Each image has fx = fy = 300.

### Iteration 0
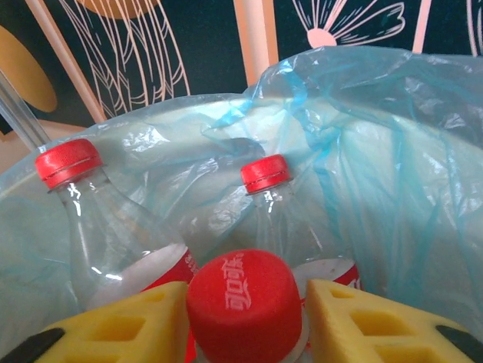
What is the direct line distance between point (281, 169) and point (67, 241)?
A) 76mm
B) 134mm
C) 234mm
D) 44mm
B

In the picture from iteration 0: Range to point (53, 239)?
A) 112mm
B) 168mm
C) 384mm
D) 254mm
B


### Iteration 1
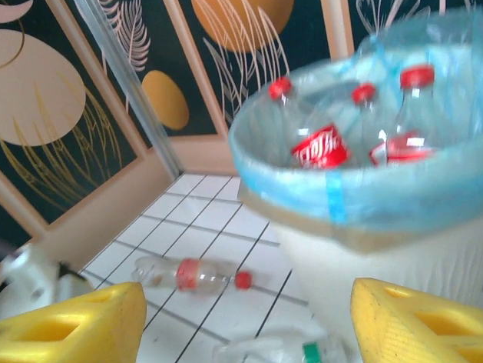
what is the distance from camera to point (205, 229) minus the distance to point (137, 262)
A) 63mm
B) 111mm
B

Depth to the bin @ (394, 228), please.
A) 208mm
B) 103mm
A

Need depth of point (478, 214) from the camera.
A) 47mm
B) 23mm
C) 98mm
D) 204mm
D

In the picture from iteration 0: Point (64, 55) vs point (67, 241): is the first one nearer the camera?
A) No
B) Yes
A

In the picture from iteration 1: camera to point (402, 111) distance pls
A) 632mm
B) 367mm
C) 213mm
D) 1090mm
B


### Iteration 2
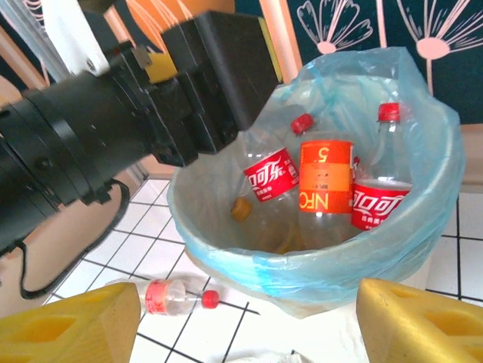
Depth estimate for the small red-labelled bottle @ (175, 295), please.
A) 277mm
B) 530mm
B

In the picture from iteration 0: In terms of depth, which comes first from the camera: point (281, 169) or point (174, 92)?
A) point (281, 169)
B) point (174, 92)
A

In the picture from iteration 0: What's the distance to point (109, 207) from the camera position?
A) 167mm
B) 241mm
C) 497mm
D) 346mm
A

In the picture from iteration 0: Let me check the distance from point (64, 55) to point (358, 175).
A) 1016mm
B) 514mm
B

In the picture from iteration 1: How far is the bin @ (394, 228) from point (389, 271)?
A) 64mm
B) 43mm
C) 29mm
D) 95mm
A

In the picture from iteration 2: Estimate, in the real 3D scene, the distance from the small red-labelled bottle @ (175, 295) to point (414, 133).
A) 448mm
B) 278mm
A

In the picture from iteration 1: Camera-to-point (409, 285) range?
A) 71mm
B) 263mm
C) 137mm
B

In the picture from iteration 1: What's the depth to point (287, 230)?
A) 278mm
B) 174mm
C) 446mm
A

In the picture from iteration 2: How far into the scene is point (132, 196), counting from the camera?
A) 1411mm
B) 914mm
B

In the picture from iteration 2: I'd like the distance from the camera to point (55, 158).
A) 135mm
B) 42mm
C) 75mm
A

